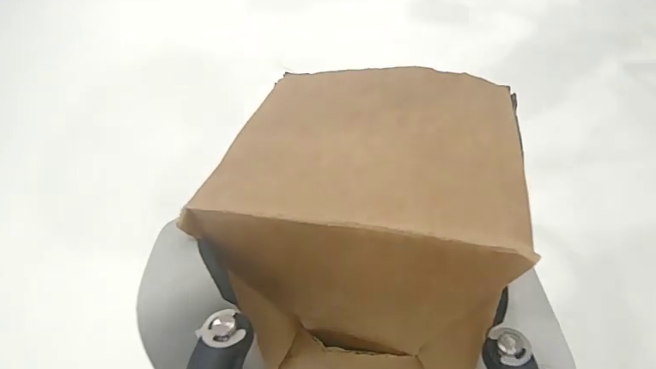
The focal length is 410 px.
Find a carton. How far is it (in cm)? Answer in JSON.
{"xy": [369, 196], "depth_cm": 9.1}
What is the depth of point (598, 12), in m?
0.333
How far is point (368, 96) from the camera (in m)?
0.124
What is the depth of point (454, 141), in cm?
10.5
